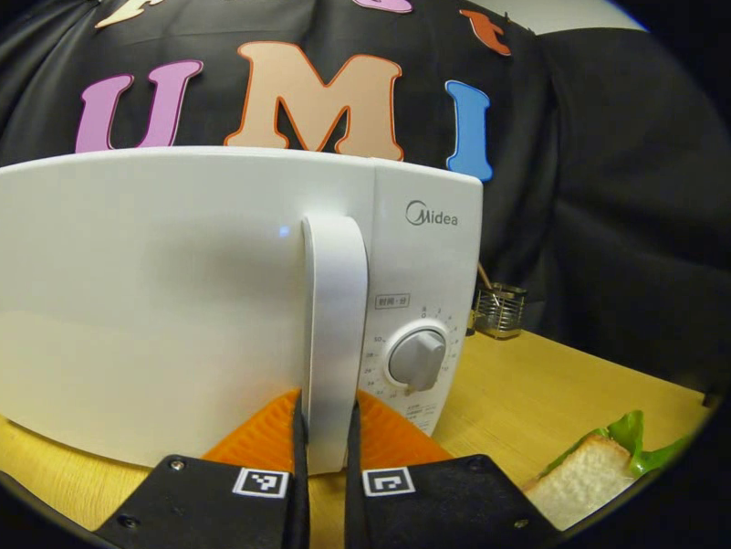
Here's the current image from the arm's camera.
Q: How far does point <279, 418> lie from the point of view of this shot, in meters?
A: Roughly 0.103 meters.
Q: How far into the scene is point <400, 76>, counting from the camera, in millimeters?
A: Its depth is about 500 millimeters.
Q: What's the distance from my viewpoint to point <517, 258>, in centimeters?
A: Looks like 72.5 centimeters.
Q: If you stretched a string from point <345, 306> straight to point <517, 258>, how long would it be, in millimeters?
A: Approximately 756 millimeters.
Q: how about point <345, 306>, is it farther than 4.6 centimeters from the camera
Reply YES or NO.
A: YES
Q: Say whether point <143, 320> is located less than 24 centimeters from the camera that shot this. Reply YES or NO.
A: YES
